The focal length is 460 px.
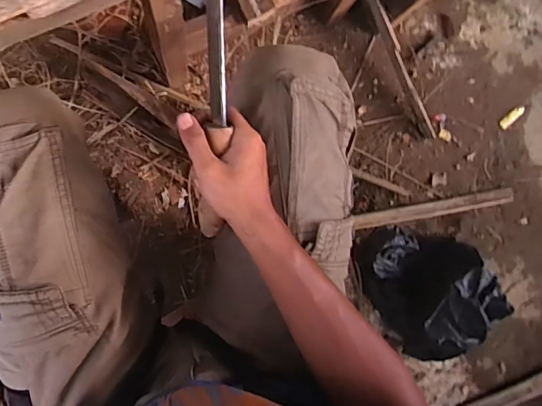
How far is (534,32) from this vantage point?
0.957 m

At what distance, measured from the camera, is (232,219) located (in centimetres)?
42.8

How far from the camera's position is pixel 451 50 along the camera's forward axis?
940 millimetres

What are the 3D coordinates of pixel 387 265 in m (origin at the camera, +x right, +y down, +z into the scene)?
(0.215, 0.116, 0.861)

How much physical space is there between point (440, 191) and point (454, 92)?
204mm

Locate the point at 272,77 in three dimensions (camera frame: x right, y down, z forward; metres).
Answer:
(0.001, -0.134, 0.485)

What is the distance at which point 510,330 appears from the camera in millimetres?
929

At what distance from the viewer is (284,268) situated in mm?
437

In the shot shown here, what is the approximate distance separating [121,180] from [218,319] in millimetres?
405

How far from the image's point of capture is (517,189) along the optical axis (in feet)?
3.146

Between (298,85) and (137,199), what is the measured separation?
1.530ft

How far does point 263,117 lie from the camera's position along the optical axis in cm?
47.9

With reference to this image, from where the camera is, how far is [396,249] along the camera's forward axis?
0.881 metres

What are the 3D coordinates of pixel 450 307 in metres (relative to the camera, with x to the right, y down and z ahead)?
(0.308, 0.180, 0.807)

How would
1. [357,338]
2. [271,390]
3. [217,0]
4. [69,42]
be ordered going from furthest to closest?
[69,42], [271,390], [357,338], [217,0]

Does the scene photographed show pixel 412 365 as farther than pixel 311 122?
Yes

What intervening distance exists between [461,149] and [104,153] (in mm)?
696

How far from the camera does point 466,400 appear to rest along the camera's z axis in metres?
0.901

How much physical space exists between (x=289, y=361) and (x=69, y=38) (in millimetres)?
699

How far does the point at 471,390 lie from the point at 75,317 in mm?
784

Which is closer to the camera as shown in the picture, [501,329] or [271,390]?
[271,390]

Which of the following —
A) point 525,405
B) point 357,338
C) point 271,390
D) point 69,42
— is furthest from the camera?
point 525,405

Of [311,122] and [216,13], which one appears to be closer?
[216,13]
